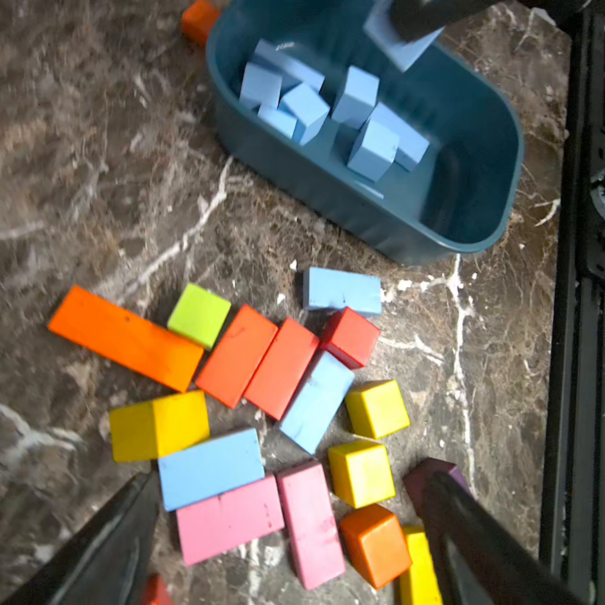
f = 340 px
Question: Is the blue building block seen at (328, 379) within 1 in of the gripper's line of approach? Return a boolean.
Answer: false

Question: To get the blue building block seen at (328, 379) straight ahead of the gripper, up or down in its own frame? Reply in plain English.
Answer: In the tool frame, pointing straight at the blue building block seen at (328, 379) requires the gripper to move down.

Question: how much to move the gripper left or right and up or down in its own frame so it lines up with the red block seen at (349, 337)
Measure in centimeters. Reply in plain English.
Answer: In the gripper's own frame, pointing the fingers straight at the red block seen at (349, 337) calls for a shift of 4.5 cm right and 4.2 cm down.

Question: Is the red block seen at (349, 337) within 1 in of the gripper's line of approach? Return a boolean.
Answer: false

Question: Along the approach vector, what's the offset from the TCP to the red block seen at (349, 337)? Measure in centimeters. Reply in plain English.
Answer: To be level with the red block seen at (349, 337), the gripper must still advance 13.4 cm.

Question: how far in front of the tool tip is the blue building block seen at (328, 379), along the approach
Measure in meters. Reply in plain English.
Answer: For the fingertips to be even with the blue building block seen at (328, 379), the arm must advance 0.124 m.

